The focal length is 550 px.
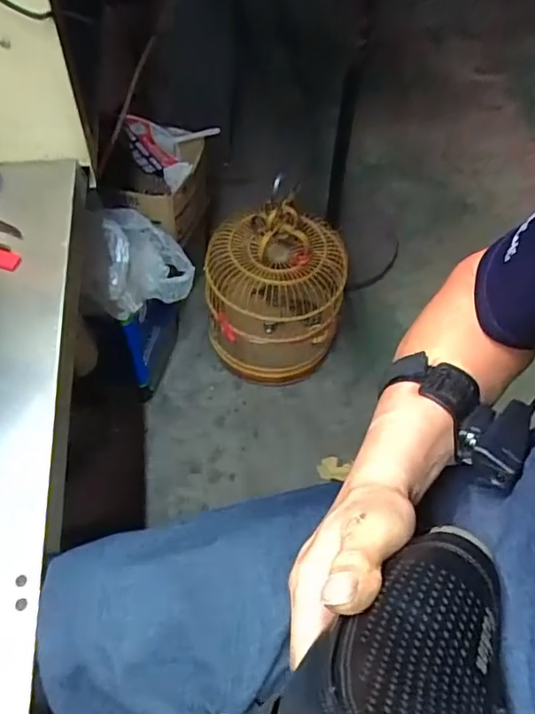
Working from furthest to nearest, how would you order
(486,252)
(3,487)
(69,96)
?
(69,96)
(3,487)
(486,252)

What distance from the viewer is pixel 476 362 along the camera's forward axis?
0.419 m

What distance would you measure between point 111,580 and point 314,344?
3.347 ft

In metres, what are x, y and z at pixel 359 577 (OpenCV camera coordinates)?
(0.042, 0.102, 0.255)

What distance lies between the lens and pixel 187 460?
4.452ft

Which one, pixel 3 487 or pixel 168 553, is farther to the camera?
pixel 3 487

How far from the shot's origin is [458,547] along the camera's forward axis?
0.946 ft

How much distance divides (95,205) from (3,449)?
584 millimetres

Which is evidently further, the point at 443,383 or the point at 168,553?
the point at 168,553

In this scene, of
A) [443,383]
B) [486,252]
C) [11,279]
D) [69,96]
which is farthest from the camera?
[69,96]

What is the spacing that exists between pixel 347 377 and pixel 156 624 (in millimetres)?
1123

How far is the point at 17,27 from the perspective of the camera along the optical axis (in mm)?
638

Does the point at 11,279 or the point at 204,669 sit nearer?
the point at 204,669

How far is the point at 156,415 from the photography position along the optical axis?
142.4 cm

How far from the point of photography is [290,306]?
1551 mm

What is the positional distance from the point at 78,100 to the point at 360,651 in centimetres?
77.3

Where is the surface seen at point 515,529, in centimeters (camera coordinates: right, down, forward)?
(13.9, 9.6, 30.9)

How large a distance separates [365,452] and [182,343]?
127.6 cm

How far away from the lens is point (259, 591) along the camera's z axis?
0.437 metres

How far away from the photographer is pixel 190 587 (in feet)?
1.399

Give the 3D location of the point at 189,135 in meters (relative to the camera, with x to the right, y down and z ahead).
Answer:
(-0.205, -0.581, 1.444)

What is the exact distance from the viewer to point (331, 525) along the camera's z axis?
1.013 ft

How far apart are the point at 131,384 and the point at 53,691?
3.272 ft
